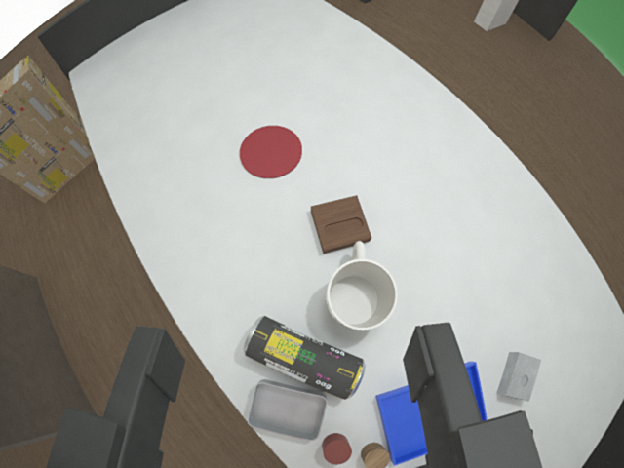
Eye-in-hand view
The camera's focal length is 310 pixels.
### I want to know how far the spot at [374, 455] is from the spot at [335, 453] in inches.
1.9

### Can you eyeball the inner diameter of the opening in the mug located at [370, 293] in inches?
2.8

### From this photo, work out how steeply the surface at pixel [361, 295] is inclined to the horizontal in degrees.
0

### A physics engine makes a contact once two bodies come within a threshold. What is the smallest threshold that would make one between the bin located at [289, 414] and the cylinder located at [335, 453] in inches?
0.5

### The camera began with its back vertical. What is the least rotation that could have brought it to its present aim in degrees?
72

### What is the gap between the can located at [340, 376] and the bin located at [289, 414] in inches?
0.3

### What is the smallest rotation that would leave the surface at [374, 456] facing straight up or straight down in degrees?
1

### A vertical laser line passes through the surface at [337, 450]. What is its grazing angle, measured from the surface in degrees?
90

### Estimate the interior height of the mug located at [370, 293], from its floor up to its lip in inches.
2.5

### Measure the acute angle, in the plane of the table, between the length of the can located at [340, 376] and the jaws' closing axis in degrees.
26

